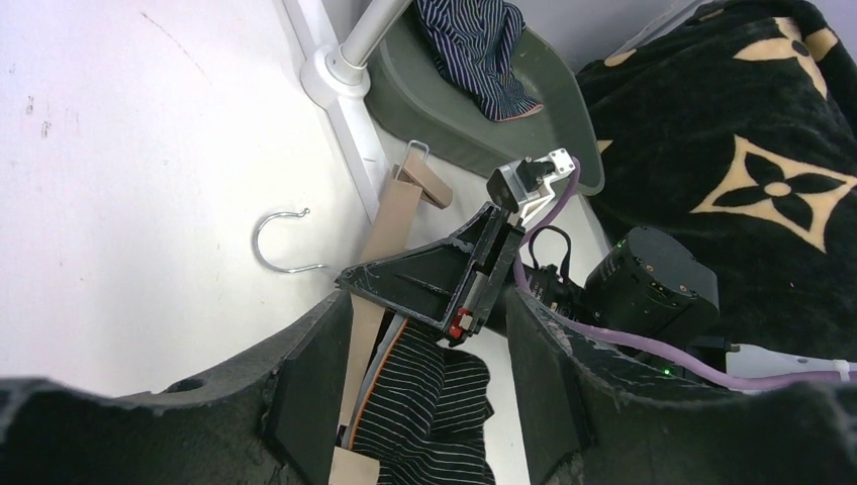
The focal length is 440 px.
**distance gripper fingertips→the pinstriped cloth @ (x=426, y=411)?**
About 16 cm from the pinstriped cloth @ (x=426, y=411).

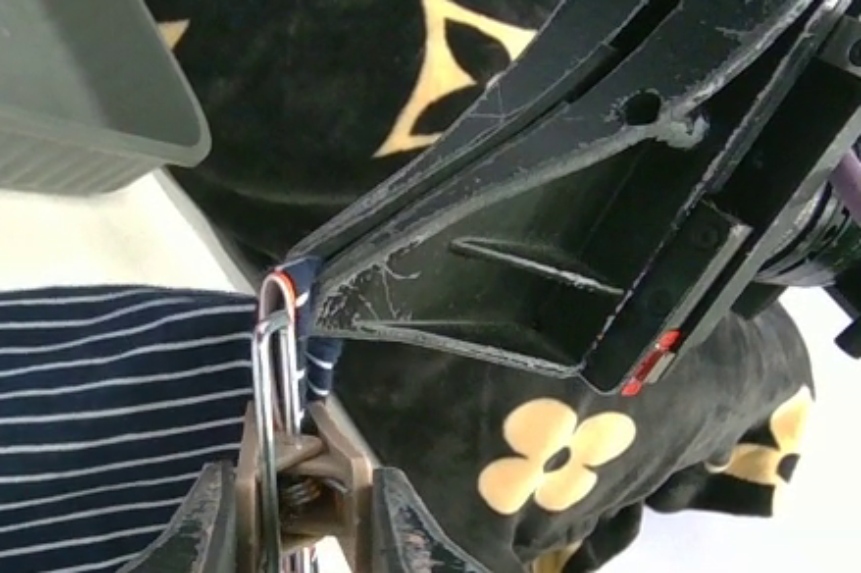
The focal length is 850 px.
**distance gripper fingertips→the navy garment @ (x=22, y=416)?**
About 10 cm from the navy garment @ (x=22, y=416).

